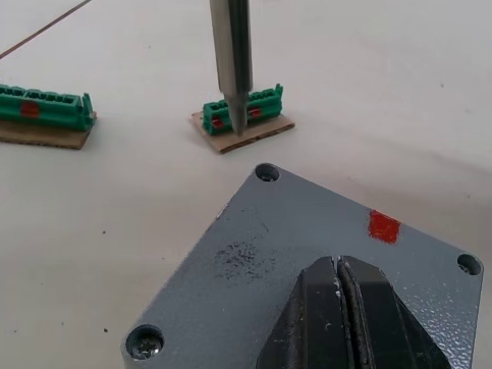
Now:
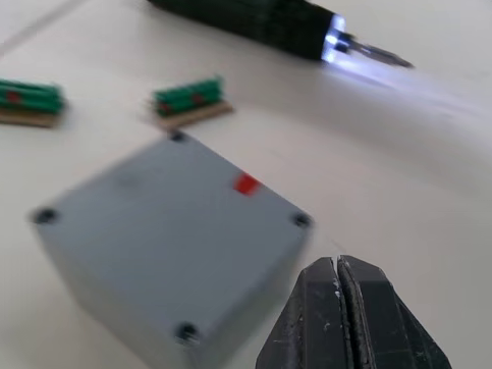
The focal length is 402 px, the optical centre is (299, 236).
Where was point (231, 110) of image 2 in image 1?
[292, 127]
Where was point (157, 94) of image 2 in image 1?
[208, 107]
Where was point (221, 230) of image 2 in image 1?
hidden
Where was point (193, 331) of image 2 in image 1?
out of view
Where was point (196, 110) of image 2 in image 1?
[254, 127]
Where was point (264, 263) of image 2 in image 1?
out of view
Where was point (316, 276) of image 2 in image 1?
on the gripper
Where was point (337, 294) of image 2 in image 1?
on the gripper
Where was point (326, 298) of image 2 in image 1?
on the gripper
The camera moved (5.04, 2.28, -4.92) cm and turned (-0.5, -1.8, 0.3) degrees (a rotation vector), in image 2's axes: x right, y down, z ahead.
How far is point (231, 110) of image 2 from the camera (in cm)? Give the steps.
In image 1: (292, 127)
Lens distortion: small
Without the rotation = (292, 127) rotated by (0.5, 1.8, -0.3) degrees = (304, 123)
Shift in x = 304 - 231 = 73 px
Pixels from centre = 304 - 299 = 5 px
Depth = (focal length × move right - pixels from centre × move ahead) / shift = (402 × 5.04 - 5 × (-4.92)) / 73 = (2026.08 - (-24.6)) / 73 = 2050.68 / 73 = 28.1 cm
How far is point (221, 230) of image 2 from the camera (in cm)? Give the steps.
In image 1: hidden, so can't triangulate
Depth ≈ 14.4 cm
